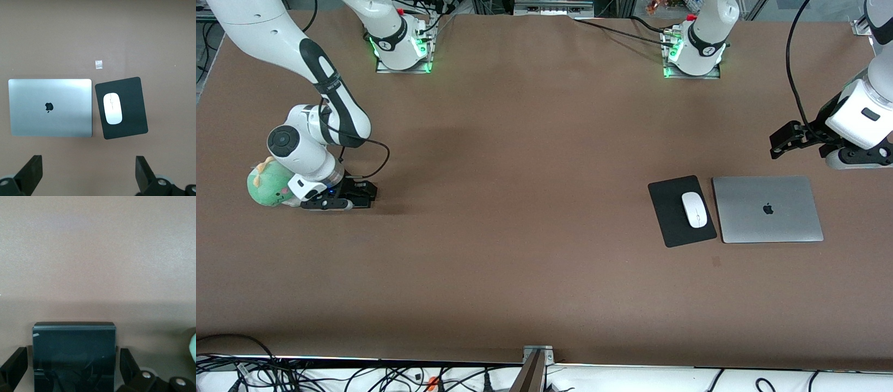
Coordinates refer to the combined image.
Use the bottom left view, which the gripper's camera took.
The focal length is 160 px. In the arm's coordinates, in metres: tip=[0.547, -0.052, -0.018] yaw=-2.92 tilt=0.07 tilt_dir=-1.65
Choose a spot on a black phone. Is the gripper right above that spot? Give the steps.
Black phone: pixel (73, 347)
Spot straight below the gripper: (75, 352)
Offset right in the image ≈ 0.000 m
Offset up in the image ≈ 0.015 m
Image right, in the arm's axes = (cos(yaw), sin(yaw)) = (cos(-2.92), sin(-2.92)) = (-0.976, -0.220)
Image up, in the arm's axes = (-sin(yaw), cos(yaw)) = (0.220, -0.976)
Move = offset right × image right + offset up × image up = 0.000 × (-0.976, -0.220) + 0.015 × (0.220, -0.976) = (0.003, -0.015) m
New position = tip + move = (0.547, -0.052) + (0.003, -0.015) = (0.550, -0.067) m
Distance to move = √(0.003² + (-0.015)²) = 0.015 m
Lined up (within 0.02 m)? 0.015 < 0.02, so yes
